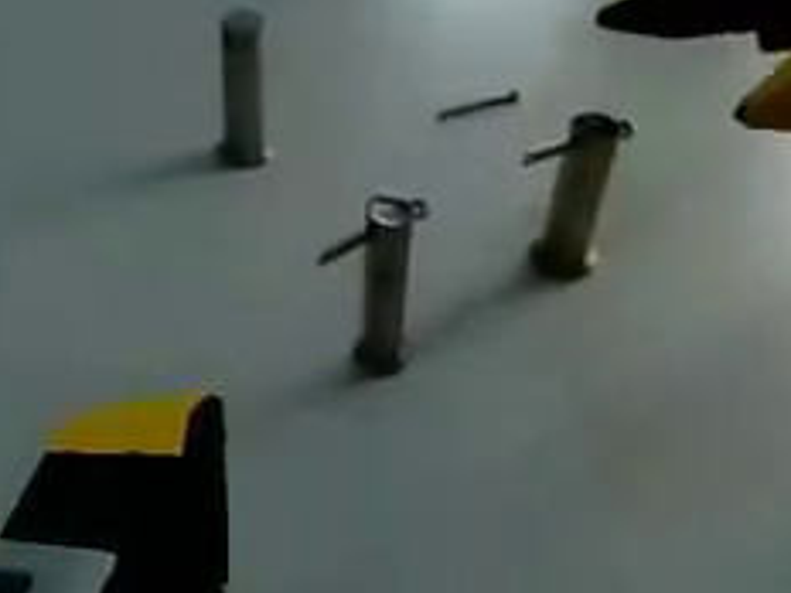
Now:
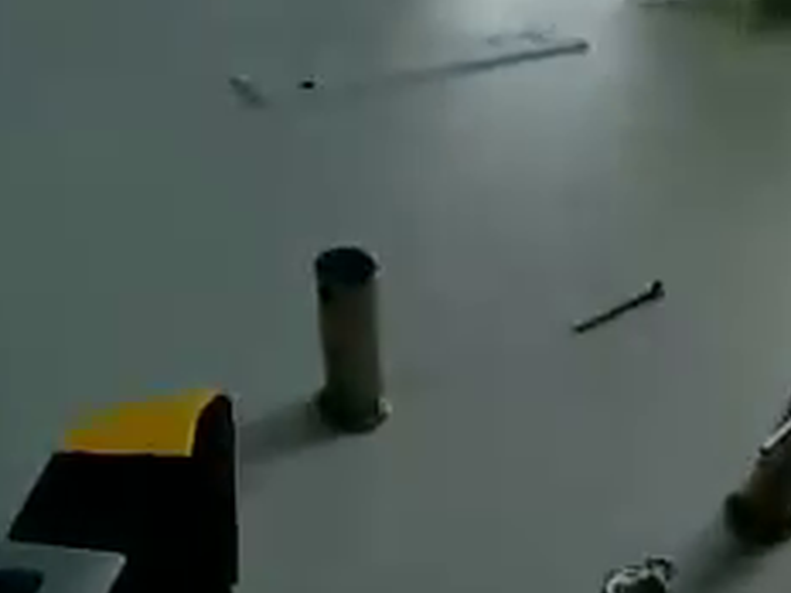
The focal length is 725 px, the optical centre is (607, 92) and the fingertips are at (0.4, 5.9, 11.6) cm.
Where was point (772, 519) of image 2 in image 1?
[566, 254]
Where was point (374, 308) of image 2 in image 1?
[259, 62]
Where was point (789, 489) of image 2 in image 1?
[575, 215]
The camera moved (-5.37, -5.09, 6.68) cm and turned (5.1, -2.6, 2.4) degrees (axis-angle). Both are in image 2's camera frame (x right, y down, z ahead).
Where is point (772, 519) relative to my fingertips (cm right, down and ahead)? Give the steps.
Same point in image 1: (566, 254)
Lens distortion: too large to triangulate
Depth by eye ~ 20.1 cm
Right of the camera ~ 5.3 cm
Down from the camera ~ 13.9 cm
Offset = (right, down, depth) - fingertips = (5.3, 13.9, 20.1) - (0.4, 5.9, 11.6) = (4.9, 8.0, 8.5) cm
Between the fingers? no
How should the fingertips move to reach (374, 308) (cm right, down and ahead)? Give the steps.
Same point in image 1: (259, 62)
Lens distortion: too large to triangulate
Depth by eye ~ 20.7 cm
Right of the camera ~ -7.2 cm
Down from the camera ~ 6.6 cm
Offset = (right, down, depth) - fingertips = (-7.2, 6.6, 20.7) - (0.4, 5.9, 11.6) = (-7.6, 0.7, 9.1) cm
Between the fingers? no
